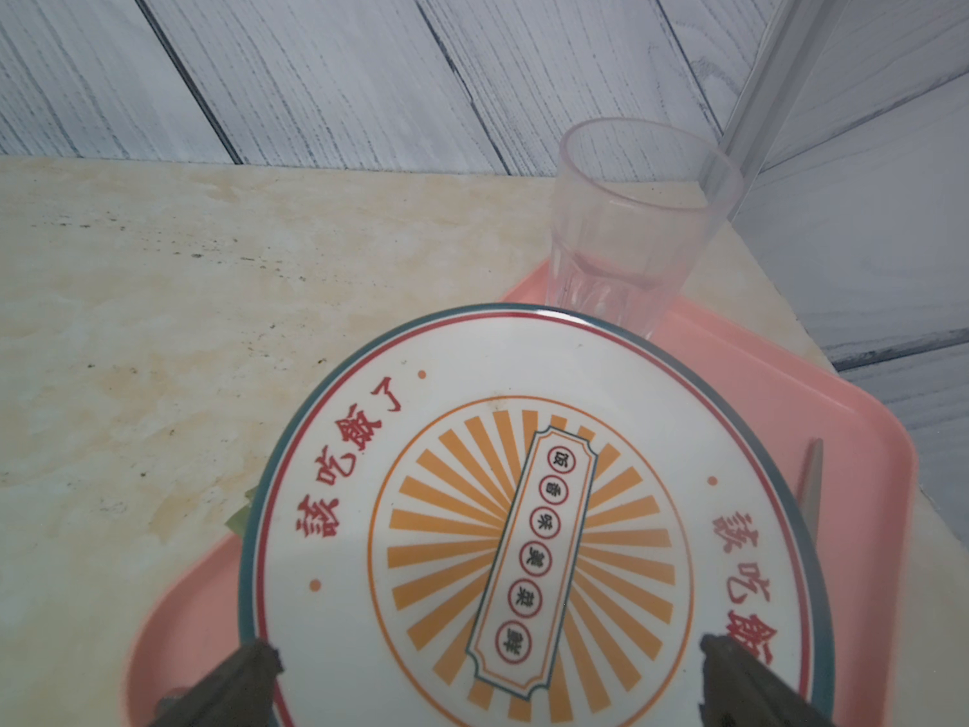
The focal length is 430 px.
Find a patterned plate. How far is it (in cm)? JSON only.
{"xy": [524, 509], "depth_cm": 17.4}
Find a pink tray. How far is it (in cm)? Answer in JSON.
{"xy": [794, 402], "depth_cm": 24.2}
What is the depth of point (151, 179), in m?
0.321
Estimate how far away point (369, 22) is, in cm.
31.9
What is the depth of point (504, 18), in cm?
32.8
